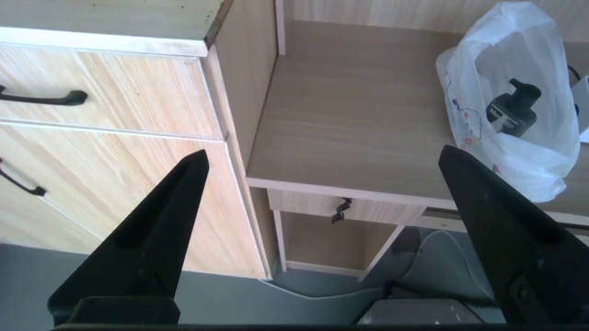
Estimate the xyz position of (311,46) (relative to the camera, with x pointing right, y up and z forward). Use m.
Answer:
(0.045, 0.295, 0.710)

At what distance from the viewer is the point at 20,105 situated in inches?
15.82

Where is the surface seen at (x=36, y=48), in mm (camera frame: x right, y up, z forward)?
(-264, 131, 319)

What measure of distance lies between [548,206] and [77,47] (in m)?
0.673

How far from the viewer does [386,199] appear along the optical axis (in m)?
0.507

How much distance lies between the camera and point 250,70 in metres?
0.468

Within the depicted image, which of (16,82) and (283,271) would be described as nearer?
(16,82)

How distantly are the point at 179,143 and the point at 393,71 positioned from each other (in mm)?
478

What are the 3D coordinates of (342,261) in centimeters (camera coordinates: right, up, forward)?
(17.1, -29.5, 104.6)

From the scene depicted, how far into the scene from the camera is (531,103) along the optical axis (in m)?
0.451

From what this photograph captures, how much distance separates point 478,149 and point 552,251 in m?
0.471

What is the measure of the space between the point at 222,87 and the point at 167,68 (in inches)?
2.44

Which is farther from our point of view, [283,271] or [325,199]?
[283,271]

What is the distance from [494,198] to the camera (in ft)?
0.314

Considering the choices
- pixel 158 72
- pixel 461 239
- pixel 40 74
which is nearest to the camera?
pixel 158 72

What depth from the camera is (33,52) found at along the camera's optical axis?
1.063 ft

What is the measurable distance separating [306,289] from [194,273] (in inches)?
16.07

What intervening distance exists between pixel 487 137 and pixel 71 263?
1390 millimetres

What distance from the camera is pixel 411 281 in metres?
1.108

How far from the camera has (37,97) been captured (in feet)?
1.197

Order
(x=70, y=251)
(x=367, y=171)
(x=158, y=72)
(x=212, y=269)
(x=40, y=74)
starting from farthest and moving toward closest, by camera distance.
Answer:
(x=70, y=251), (x=212, y=269), (x=367, y=171), (x=40, y=74), (x=158, y=72)

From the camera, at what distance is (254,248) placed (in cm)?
77.5

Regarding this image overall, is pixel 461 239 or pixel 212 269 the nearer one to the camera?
pixel 212 269
